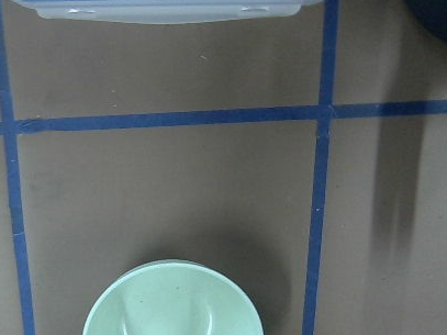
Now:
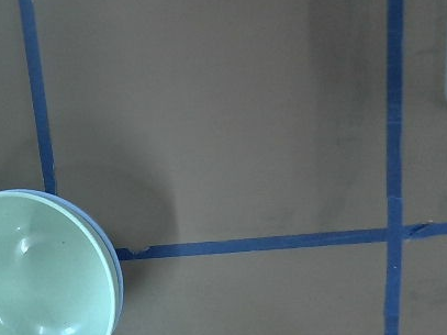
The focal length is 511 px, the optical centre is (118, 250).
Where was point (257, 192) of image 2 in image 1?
out of view
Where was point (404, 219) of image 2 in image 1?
[15, 113]
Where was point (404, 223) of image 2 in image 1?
[16, 118]
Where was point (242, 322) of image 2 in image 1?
out of view
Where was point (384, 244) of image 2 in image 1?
[1, 137]
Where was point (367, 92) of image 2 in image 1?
out of view
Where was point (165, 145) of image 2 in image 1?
out of view
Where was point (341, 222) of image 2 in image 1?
out of view
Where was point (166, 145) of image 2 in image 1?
out of view
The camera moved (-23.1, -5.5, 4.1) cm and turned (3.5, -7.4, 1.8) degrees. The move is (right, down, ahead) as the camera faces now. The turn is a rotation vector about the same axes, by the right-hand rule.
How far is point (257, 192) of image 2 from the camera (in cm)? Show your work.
In image 1: out of view, so can't triangulate
Estimated depth ≈ 36.8 cm
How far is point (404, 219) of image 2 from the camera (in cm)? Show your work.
In image 1: (15, 113)
Lens distortion: small
With the camera's turn undone = (15, 113) rotated by (-3.5, 7.4, -1.8) degrees = (80, 150)
Disparity in x = 80 - 404 = -324 px
Pixels from centre = 80 - 118 = -38 px
Depth = (focal length × move right - pixels from centre × move ahead) / disparity = (511 × (-23.1) - (-38) × 4.1) / (-324) = (-11804.1 - (-155.8)) / (-324) = -11648.3 / (-324) = 36.0 cm
